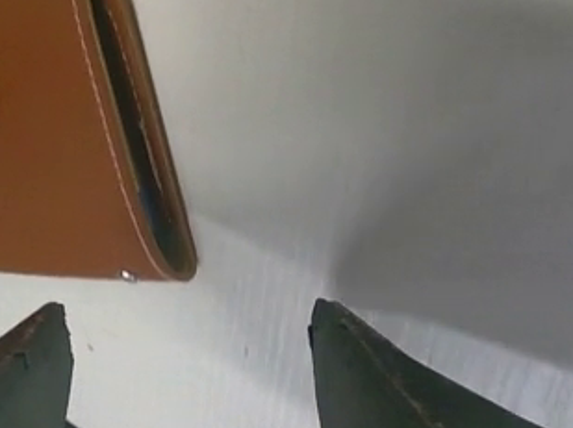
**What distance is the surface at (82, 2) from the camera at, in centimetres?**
approximately 15.4 centimetres

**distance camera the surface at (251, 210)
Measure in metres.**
approximately 0.162 metres

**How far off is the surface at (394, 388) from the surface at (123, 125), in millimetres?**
approximately 98 millimetres

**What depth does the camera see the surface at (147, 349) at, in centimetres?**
approximately 20.4 centimetres

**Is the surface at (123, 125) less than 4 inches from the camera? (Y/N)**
N

